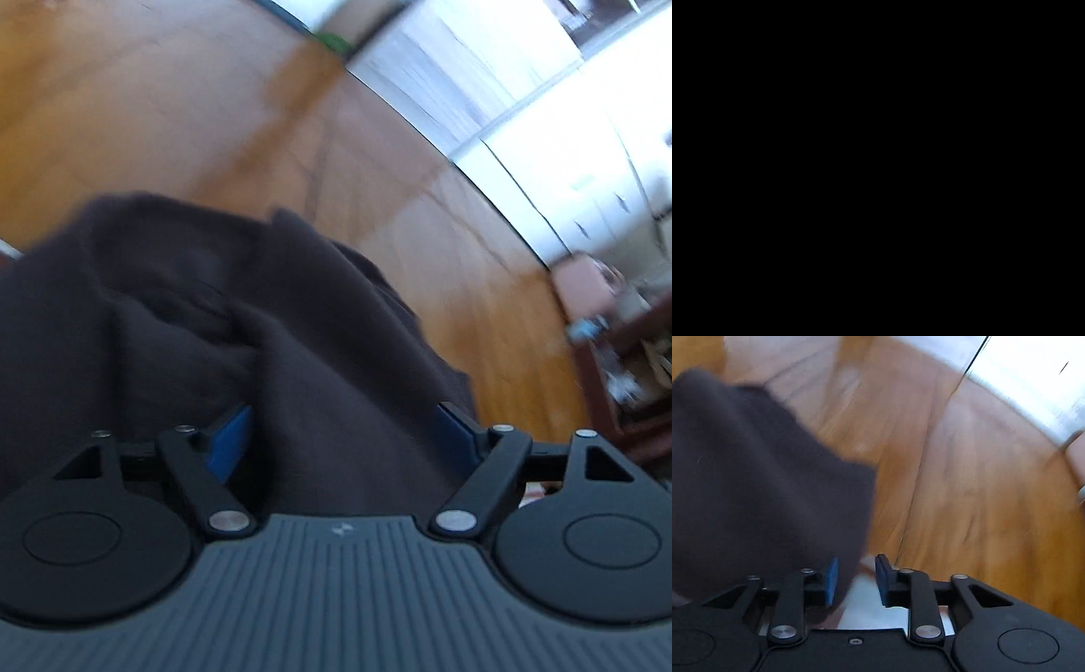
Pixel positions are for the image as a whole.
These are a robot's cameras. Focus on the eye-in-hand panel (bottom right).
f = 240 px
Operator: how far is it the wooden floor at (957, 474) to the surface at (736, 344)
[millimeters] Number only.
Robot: 718
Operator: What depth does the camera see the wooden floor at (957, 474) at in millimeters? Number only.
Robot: 499
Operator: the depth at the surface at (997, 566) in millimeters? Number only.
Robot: 397
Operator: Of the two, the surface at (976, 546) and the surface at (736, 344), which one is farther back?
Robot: surface at (736, 344)
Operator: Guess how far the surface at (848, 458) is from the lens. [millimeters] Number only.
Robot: 407
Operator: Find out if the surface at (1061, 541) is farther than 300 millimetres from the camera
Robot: Yes.
